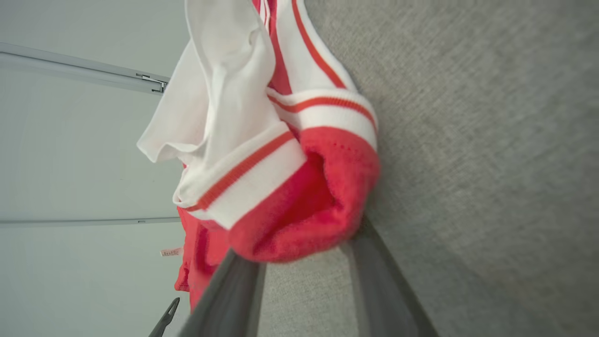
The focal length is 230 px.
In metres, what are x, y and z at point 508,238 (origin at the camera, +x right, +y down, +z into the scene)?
(0.059, 0.020, 0.063)

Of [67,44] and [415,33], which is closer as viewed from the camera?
[415,33]

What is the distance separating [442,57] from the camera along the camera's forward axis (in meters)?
0.073

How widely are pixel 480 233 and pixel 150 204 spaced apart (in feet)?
4.170

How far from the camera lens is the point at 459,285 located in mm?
74

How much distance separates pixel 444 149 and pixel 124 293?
133.2cm

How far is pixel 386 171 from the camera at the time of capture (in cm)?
8.9

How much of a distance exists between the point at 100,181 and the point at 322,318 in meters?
1.045

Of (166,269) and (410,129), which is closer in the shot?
(410,129)

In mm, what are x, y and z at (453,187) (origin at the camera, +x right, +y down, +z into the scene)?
(49, 6, 72)

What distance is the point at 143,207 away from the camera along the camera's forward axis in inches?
42.11

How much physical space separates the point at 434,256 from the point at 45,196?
121.1cm

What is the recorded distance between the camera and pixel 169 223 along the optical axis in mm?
1221

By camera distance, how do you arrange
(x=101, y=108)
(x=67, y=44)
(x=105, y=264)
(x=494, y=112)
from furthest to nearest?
(x=105, y=264) > (x=101, y=108) > (x=67, y=44) > (x=494, y=112)

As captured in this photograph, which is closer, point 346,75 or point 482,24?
point 482,24

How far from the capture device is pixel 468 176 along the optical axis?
0.069 metres

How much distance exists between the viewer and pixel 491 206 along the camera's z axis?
0.065 m

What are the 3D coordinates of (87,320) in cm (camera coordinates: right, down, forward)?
(-83.9, 60.4, 85.0)

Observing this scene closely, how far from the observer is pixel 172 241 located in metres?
1.177

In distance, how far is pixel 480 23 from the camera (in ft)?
0.213

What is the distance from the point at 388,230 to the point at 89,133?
0.892 metres

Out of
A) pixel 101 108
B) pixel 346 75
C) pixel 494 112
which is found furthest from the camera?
pixel 101 108

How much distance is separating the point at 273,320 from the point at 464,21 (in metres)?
0.186
